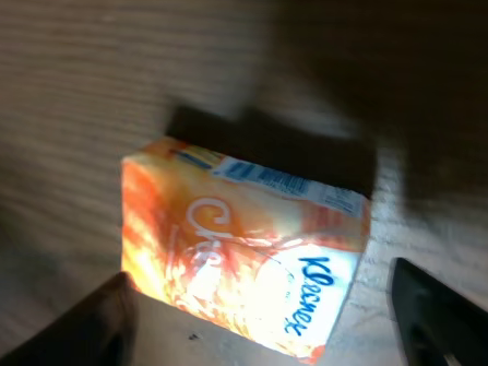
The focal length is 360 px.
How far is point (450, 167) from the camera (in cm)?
10.1
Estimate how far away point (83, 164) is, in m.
0.145
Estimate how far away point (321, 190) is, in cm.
10.6
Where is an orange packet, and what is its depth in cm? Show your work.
Location: (245, 235)
Opposite edges: (122, 202), (349, 284)
Span in the image = √((349 - 122)² + (284 - 202)²) = 241 px
Physical span ≈ 7.1 cm
Distance = focal length · physical span / span in the image = 360 · 7.1 / 241 = 10.6 cm
